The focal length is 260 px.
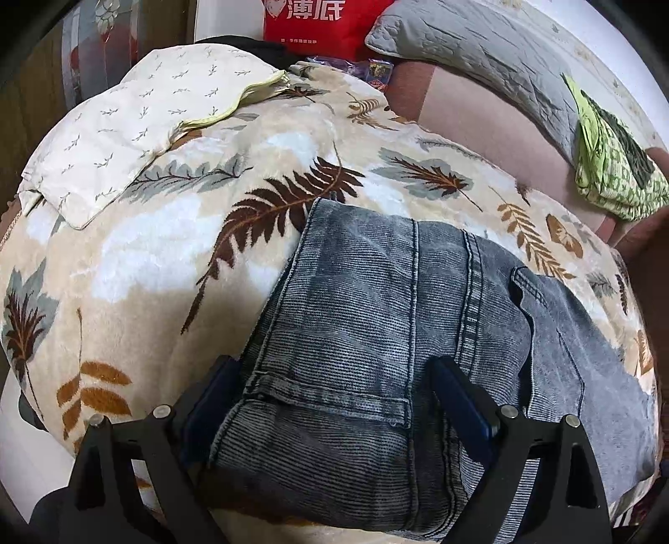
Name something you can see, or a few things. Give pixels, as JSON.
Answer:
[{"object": "white patterned pillowcase", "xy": [137, 116]}, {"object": "red bag", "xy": [318, 21]}, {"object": "back pocket", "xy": [552, 335]}, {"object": "green patterned cloth", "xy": [615, 167]}, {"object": "grey quilted cushion", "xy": [481, 55]}]

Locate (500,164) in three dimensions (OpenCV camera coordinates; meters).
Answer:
(0.399, -0.290, 0.464)

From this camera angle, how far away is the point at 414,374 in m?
0.104

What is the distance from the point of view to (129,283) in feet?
0.389

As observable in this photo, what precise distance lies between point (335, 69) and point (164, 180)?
50.8 cm

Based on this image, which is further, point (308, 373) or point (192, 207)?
point (192, 207)

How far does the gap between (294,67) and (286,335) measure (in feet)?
2.111

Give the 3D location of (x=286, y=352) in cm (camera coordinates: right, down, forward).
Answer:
(-2.0, 2.9, 10.8)

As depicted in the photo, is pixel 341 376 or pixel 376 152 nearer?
pixel 341 376

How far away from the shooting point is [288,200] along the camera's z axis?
0.176 metres

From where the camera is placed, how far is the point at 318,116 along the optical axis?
23.7 centimetres

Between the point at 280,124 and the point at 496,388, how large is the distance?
250 mm

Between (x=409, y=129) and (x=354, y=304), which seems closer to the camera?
(x=354, y=304)

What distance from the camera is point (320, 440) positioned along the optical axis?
85 millimetres

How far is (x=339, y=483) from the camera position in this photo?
7.4cm

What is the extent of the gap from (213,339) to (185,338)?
15mm

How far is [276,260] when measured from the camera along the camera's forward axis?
0.496 ft

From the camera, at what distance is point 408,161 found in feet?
0.976
